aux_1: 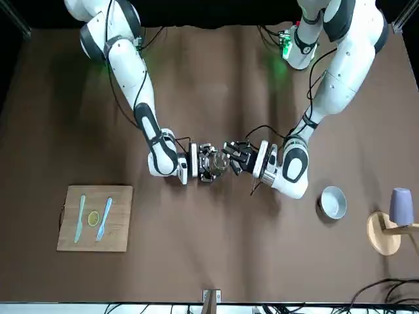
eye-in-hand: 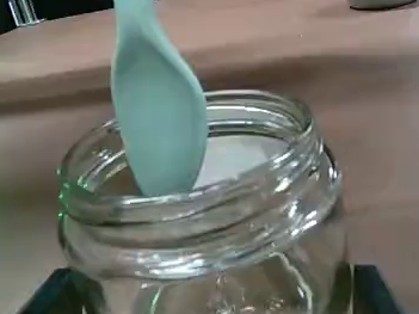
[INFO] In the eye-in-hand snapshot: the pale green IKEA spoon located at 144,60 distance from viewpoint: 12.8cm.
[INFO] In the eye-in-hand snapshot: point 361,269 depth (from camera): 13.5cm.
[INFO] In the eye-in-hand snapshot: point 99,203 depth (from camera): 12.4cm.
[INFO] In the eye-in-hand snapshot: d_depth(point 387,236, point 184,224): 6.4cm.
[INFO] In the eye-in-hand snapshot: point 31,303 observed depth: 12.5cm.
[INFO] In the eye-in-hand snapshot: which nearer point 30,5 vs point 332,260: Point 332,260.
